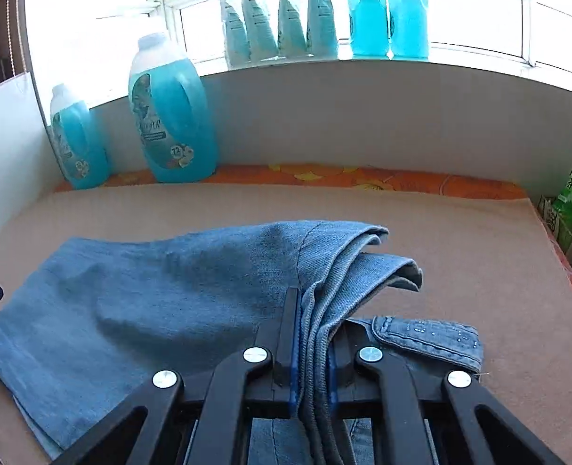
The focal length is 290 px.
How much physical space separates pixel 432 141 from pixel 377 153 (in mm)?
92

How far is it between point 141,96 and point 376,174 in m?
0.414

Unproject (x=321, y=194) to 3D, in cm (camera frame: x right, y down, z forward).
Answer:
(5.0, -5.4, 40.6)

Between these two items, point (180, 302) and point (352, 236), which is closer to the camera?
point (352, 236)

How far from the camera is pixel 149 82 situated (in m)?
0.394

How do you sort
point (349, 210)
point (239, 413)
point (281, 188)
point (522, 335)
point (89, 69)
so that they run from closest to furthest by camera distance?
point (239, 413)
point (522, 335)
point (349, 210)
point (281, 188)
point (89, 69)

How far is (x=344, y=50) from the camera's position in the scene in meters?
0.483

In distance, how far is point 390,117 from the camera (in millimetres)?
394

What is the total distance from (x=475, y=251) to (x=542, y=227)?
0.141 m

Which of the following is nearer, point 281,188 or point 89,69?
point 281,188

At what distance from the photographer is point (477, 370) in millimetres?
151

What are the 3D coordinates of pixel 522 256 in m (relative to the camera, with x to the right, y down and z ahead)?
(0.272, 0.030, 0.255)

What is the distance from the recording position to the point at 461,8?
2.354 ft

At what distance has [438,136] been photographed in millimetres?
384

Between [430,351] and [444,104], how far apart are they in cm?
35.0

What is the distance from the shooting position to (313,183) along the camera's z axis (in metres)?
0.436

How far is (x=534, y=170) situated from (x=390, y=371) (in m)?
0.494

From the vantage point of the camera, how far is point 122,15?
31.48 inches

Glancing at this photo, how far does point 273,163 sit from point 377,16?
1.061 ft

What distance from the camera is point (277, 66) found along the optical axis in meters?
0.397

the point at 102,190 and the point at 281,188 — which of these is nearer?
the point at 281,188

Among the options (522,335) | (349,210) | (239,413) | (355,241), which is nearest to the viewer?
(239,413)

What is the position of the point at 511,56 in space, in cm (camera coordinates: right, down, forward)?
(89.2, -70.9, 74.1)
